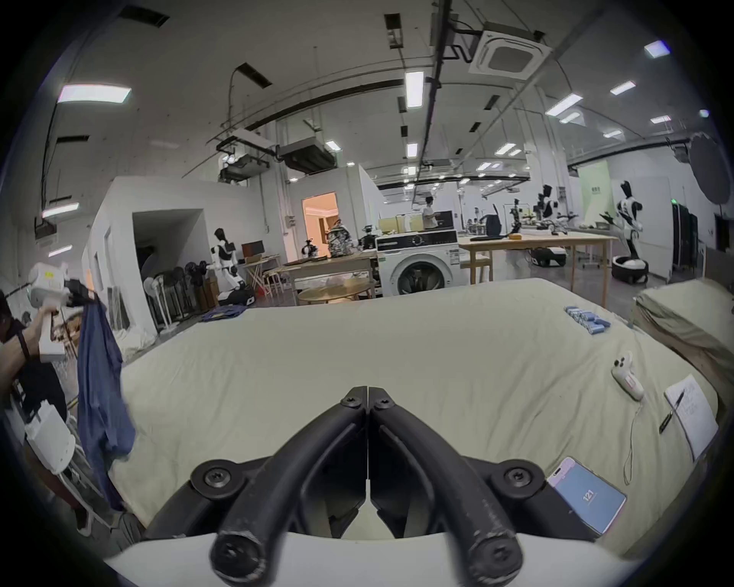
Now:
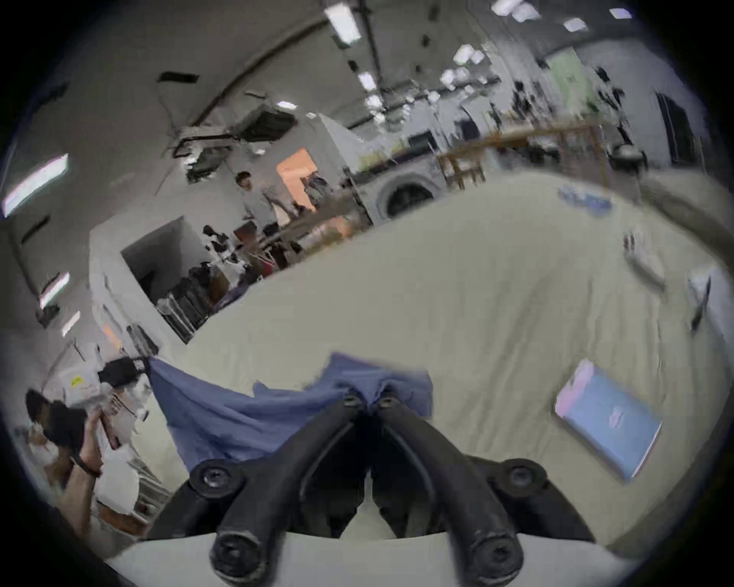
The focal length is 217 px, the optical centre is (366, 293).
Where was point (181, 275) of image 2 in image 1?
[177, 264]
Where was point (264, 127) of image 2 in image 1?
[306, 158]
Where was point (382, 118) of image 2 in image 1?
[411, 188]
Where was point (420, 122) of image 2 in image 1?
[444, 201]
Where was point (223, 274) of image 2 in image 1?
[217, 282]
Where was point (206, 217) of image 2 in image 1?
[222, 220]
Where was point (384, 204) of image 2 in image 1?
[397, 274]
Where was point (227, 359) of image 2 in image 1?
[212, 375]
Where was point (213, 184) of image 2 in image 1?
[241, 192]
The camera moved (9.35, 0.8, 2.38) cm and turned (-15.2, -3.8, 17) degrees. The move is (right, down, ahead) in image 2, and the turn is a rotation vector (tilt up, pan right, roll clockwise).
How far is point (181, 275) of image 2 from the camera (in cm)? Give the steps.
Same point in image 1: (177, 264)
Lens distortion: too large to triangulate
Depth ≈ 465.3 cm
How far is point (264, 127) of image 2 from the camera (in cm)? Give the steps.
Same point in image 1: (306, 158)
Lens distortion: too large to triangulate
Depth ≈ 400.1 cm
